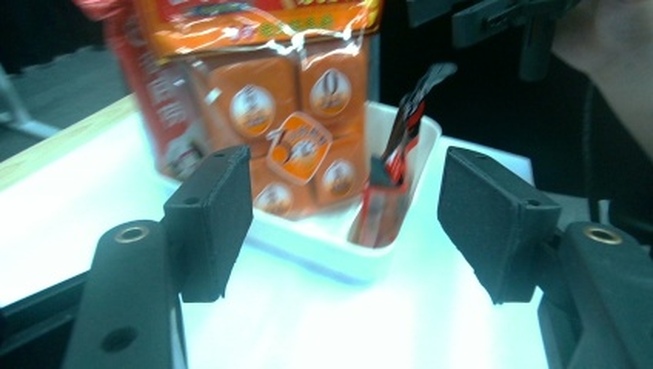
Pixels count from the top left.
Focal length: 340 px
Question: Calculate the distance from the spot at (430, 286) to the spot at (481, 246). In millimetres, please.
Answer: 209 mm.

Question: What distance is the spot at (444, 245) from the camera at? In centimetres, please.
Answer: 31.7 cm.

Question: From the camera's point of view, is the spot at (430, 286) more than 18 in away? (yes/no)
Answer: No.

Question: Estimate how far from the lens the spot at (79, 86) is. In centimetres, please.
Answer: 182.9 cm.

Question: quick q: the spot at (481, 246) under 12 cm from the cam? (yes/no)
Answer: Yes.

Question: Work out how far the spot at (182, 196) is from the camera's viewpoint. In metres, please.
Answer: 0.073 m.

